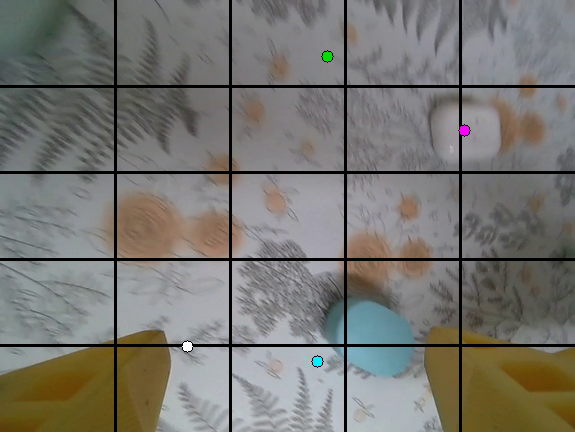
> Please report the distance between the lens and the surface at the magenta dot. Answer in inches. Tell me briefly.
About 10.1 inches from the camera.
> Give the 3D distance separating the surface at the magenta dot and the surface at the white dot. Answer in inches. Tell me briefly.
Roughly 9.4 inches.
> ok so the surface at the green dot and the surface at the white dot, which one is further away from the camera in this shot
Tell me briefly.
The surface at the green dot, by depth.
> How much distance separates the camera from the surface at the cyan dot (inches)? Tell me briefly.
The surface at the cyan dot sits about 9.0 inches away.
